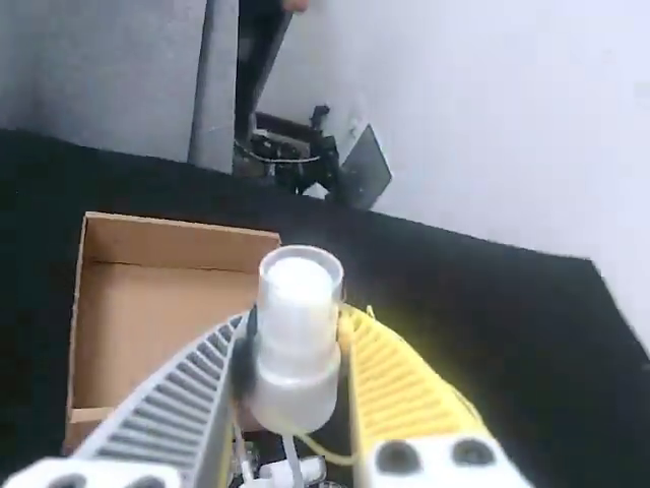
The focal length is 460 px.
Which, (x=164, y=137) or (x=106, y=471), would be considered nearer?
(x=106, y=471)

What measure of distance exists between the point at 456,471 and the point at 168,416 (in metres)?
0.05

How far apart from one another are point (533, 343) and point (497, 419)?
0.14m

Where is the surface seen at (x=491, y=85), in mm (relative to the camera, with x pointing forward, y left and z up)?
(1035, -398, 340)

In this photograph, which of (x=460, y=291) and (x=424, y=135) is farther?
(x=424, y=135)

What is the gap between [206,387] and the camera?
9.5 centimetres

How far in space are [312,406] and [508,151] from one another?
96.2 cm

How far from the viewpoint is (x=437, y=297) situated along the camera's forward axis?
0.53 m

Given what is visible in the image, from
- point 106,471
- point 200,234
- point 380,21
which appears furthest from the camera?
point 380,21

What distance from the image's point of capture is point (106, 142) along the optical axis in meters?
0.46

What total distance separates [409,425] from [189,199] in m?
0.42

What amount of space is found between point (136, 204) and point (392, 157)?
102.9cm

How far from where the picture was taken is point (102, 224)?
1.157 feet

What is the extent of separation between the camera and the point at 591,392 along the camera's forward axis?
534 mm

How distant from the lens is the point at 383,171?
1338 millimetres

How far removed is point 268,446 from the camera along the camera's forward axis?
1.097 ft

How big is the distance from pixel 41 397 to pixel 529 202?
0.86m

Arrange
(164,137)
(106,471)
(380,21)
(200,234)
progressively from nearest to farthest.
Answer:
(106,471) → (200,234) → (164,137) → (380,21)

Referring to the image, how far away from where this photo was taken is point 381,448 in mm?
79

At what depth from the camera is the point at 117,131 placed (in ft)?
1.50

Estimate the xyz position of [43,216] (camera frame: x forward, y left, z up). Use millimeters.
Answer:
(386, 225, 18)

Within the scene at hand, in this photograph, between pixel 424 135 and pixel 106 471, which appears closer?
pixel 106 471

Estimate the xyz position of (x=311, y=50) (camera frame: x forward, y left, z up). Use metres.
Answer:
(1.898, 0.007, 0.770)
